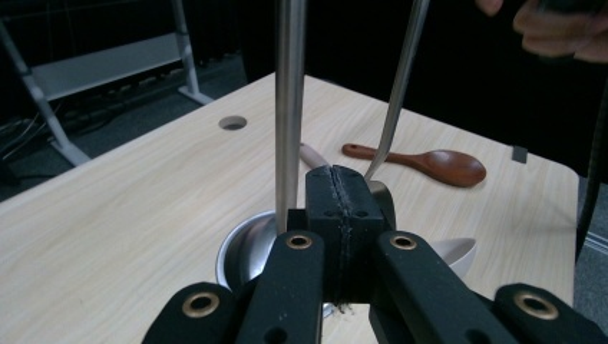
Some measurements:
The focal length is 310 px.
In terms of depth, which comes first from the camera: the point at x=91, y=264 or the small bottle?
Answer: I don't see the small bottle anywhere in the frame.
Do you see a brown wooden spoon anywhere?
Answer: yes
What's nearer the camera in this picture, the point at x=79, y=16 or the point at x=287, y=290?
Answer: the point at x=287, y=290
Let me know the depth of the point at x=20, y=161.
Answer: 1455 mm
